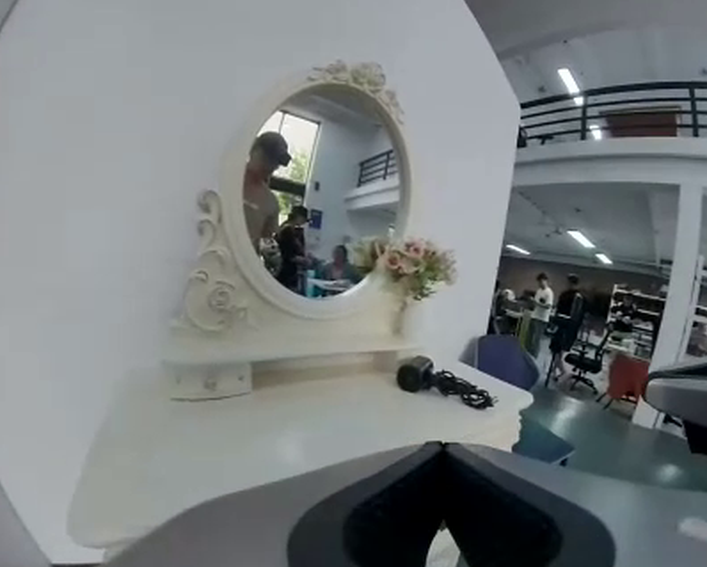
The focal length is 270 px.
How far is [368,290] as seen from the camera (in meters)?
0.797

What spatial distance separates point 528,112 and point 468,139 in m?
3.198

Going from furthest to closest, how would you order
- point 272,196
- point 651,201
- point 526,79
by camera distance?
point 526,79, point 651,201, point 272,196

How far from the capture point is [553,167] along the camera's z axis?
2.259 m

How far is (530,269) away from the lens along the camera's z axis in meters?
4.433

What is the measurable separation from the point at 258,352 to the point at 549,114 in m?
3.950

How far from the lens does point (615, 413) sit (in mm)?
1607

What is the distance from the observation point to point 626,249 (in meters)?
3.192

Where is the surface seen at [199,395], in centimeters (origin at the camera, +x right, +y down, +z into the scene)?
(-31.4, 20.8, 50.5)

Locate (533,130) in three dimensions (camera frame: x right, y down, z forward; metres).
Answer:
(2.148, -2.083, 2.753)

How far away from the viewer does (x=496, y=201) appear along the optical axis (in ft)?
3.538

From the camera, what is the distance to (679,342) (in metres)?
1.115

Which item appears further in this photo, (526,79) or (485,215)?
(526,79)

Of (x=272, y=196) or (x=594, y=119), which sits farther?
(x=594, y=119)

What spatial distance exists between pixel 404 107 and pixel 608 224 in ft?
14.002

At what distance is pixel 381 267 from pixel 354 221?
0.150 m

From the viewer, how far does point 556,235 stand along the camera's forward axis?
3796mm

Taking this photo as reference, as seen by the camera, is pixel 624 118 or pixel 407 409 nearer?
pixel 407 409

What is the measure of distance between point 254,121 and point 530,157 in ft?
9.891

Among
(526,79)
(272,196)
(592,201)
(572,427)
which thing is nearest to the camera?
(272,196)

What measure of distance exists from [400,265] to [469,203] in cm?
49.9

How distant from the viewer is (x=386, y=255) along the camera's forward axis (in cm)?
71.7

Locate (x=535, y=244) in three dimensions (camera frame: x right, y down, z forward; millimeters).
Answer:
(3248, -818, 4168)
